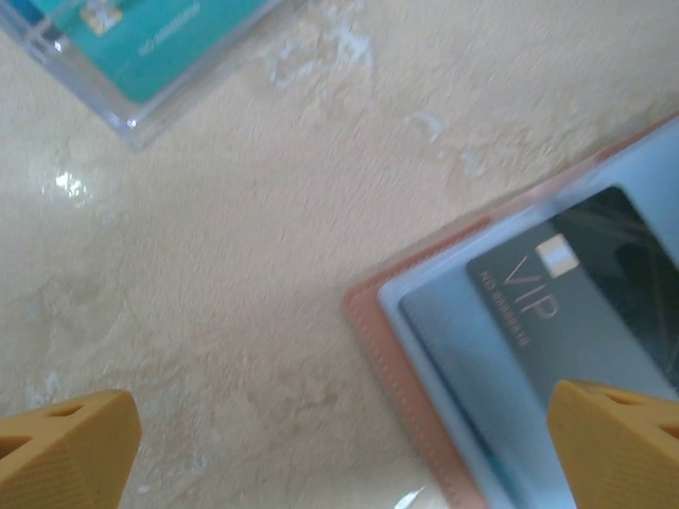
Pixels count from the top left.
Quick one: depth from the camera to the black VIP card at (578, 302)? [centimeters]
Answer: Around 12.9 centimeters.
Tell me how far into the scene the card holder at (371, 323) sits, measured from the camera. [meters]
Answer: Looks like 0.142 meters.
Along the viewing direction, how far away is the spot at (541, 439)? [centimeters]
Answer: About 12.3 centimeters from the camera.
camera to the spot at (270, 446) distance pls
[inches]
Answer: I'd say 5.5 inches.
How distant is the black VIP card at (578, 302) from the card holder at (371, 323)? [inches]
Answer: Roughly 2.6 inches.
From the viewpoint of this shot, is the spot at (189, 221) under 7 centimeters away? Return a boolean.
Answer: False
